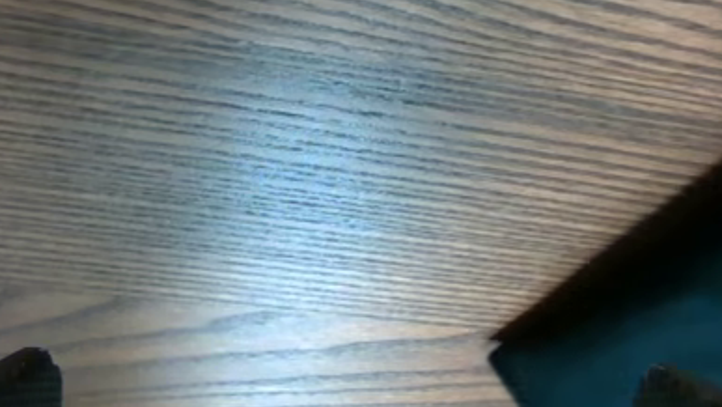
Input: the depth at the surface at column 383, row 230 (centimeters)?
Output: 18.1cm
Input: Check: the surface at column 152, row 381 nearer than 50cm to camera? Return a boolean.
Output: true
Input: distance from camera to the surface at column 353, row 402 (centimeters)?
Output: 23.4cm
Input: Where along the depth axis is the surface at column 631, row 183, counting from the camera (centimeters)?
Output: 17.5cm
Input: Please identify which of the surface at column 618, row 249 and the surface at column 584, row 144 is nearest the camera.
Output: the surface at column 584, row 144
Input: Can you tell how far the surface at column 693, row 170 is from the camera (centimeters)?
Output: 17.3cm
Input: Tell me how far it is between the surface at column 631, row 183 and the surface at column 383, row 230. (in centimeters)
Output: 7.3cm
